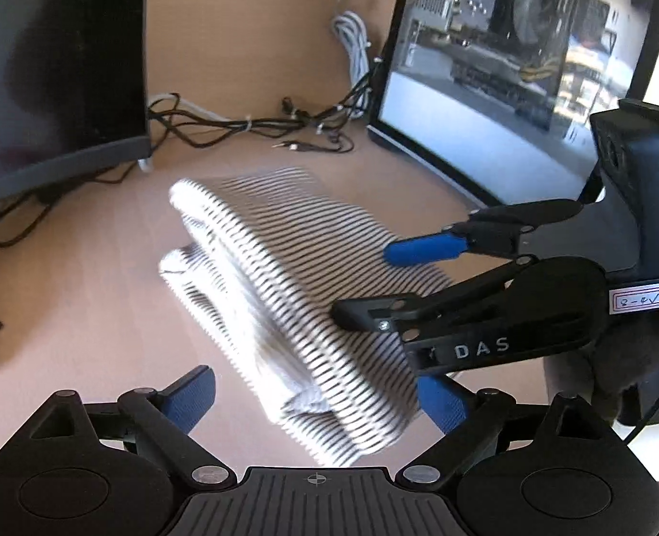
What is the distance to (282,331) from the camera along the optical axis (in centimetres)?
16.6

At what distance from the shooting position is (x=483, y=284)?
0.418ft

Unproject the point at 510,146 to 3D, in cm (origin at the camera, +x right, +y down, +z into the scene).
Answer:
(20.8, -14.2, 35.2)

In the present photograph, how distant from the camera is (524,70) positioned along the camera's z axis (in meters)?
0.306

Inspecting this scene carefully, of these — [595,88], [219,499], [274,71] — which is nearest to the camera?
[219,499]

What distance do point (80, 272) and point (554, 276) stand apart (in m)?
0.327

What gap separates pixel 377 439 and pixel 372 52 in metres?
0.557

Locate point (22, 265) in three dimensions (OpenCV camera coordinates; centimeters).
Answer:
(-28.8, -0.5, 23.7)

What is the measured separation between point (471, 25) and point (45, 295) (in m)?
0.535

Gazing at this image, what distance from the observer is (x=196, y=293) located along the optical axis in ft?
0.779

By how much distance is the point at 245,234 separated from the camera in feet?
0.572

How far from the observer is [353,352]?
0.159 m

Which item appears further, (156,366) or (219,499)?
(156,366)

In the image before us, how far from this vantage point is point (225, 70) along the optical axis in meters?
0.416

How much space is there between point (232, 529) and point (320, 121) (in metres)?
0.545

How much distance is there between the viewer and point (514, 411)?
3.14 inches

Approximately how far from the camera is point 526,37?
0.285 meters

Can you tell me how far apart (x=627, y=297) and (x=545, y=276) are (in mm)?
36

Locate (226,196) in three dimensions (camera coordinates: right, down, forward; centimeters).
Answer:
(-5.7, -4.1, 19.0)

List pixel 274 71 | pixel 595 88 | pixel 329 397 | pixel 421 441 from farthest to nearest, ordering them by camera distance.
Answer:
pixel 274 71 > pixel 595 88 > pixel 421 441 > pixel 329 397

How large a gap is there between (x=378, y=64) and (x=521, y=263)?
49.6cm

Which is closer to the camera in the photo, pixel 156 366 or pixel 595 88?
pixel 156 366

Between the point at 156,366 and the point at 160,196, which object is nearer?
the point at 156,366
